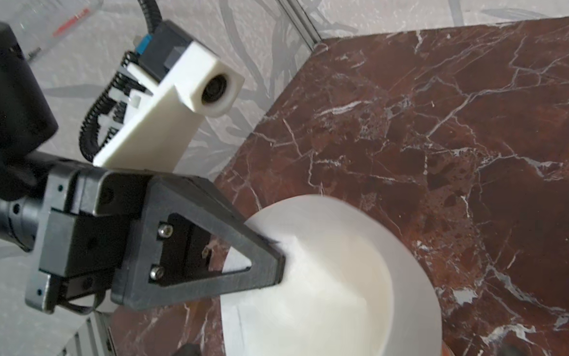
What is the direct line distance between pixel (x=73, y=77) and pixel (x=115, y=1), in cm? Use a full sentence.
The distance of pixel (x=73, y=77) from pixel (x=115, y=1) is about 14.3 centimetres.
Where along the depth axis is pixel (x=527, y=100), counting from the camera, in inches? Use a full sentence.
Pixel (x=527, y=100) lies at roughly 13.4 inches from the camera.
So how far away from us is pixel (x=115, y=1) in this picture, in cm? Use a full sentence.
Along the camera's viewing axis, pixel (x=115, y=1) is 63.6 centimetres out.
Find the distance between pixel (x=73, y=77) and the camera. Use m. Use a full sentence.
Pixel (x=73, y=77) is at a depth of 0.632 metres.
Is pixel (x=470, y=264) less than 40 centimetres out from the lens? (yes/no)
yes
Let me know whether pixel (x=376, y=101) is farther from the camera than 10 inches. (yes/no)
yes
